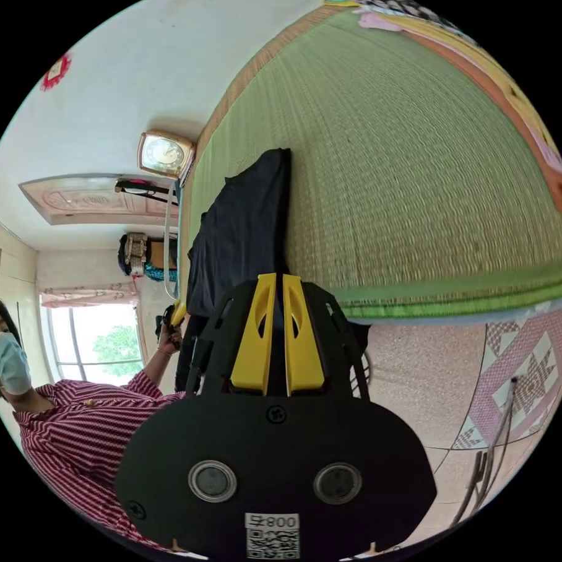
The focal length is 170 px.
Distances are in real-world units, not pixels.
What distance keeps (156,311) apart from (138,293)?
475 millimetres

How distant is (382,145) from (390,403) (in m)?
1.016

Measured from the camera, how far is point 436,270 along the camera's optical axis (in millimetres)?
124

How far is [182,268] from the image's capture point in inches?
41.13

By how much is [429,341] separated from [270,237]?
0.766 metres

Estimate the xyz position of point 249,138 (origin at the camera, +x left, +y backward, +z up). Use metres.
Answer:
(0.088, -0.395, 0.403)

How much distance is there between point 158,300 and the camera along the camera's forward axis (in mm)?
2760

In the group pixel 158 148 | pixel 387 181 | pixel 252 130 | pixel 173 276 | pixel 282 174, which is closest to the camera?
pixel 387 181

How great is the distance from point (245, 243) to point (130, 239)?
2.647 m

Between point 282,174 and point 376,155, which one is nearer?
point 376,155

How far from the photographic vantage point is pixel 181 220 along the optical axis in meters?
1.129

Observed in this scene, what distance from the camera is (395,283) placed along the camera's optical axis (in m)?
0.156

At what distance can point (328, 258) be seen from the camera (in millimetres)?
222

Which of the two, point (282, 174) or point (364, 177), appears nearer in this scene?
point (364, 177)

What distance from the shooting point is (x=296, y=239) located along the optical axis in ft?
0.877

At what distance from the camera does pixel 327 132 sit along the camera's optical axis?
0.706ft

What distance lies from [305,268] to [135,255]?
9.022ft

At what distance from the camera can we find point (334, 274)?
0.213 metres

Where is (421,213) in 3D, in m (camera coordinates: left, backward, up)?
(-0.140, -0.133, 0.067)

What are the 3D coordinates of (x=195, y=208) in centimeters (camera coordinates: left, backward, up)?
(45.2, -81.8, 38.3)

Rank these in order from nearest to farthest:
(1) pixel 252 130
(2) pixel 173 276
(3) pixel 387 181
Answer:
(3) pixel 387 181
(1) pixel 252 130
(2) pixel 173 276

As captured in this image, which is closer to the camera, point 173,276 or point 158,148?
point 158,148

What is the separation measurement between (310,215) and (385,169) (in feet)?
0.402
